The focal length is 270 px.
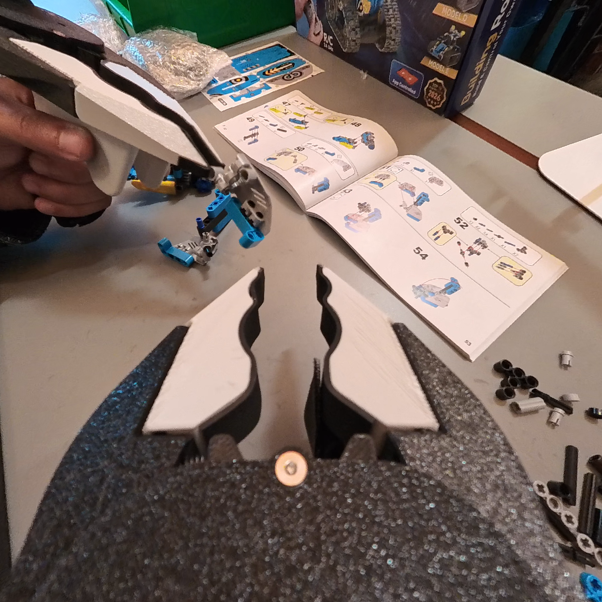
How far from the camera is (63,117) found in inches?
5.69

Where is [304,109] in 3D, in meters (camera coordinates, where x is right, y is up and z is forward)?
(0.003, 0.241, 0.335)

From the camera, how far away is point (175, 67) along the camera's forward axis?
32.6cm

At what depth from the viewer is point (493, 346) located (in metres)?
0.196

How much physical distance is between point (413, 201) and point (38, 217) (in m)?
0.329

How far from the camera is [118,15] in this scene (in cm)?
38.7

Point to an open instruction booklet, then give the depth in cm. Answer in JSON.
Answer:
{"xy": [390, 219], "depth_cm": 24.0}

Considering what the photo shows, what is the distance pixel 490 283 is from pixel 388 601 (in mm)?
233

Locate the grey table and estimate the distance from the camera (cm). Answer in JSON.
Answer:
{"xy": [78, 306], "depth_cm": 21.6}

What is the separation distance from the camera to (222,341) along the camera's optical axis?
8.6cm

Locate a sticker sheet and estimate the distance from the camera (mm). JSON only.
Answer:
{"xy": [261, 73], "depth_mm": 387}

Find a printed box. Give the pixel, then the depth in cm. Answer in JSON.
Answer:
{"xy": [407, 28], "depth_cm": 29.8}

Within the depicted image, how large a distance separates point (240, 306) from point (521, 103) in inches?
17.61

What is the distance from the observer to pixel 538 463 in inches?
6.41

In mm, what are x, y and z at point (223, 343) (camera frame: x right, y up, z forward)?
(-25, -14, 86)

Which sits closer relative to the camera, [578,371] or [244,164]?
[244,164]

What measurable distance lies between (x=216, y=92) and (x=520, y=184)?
15.36 inches

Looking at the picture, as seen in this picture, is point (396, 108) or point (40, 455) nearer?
point (40, 455)

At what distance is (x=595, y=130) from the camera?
1.003ft

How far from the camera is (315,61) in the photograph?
1.309 ft

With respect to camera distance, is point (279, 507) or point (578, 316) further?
point (578, 316)
